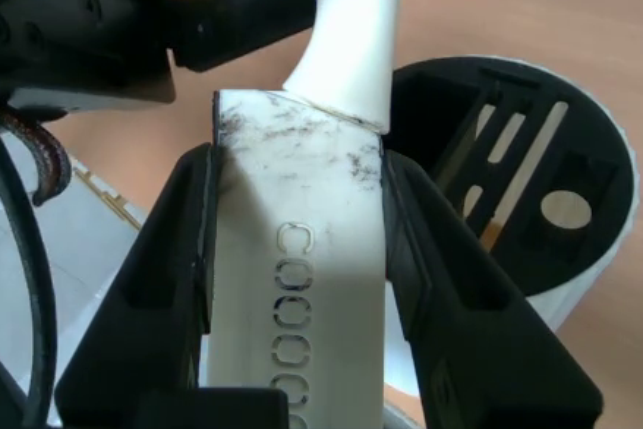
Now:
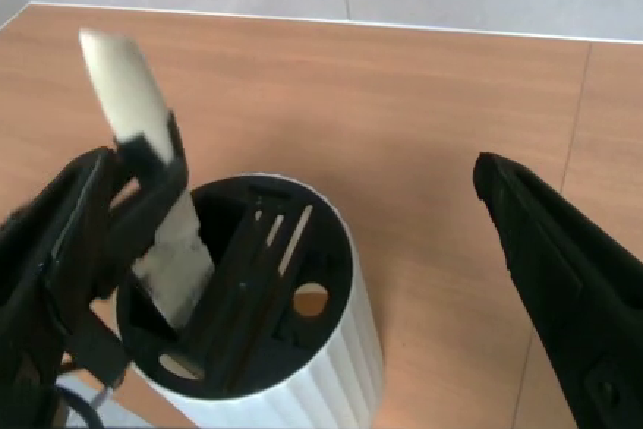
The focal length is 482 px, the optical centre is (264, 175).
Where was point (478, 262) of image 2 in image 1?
out of view
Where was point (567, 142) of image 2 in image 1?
out of view
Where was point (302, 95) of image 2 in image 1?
[474, 2]
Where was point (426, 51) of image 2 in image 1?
out of view
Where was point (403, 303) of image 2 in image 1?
hidden
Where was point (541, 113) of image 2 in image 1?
out of view
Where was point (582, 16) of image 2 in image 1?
out of view
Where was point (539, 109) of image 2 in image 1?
out of view
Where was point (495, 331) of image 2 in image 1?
out of view
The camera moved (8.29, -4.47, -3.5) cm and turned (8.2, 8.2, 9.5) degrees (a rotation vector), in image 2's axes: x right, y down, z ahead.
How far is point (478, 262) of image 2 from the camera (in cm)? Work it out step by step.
In image 1: out of view, so can't triangulate
Estimated depth ~ 44.7 cm
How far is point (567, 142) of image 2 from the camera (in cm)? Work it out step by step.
In image 1: out of view, so can't triangulate
Estimated depth ~ 50.4 cm
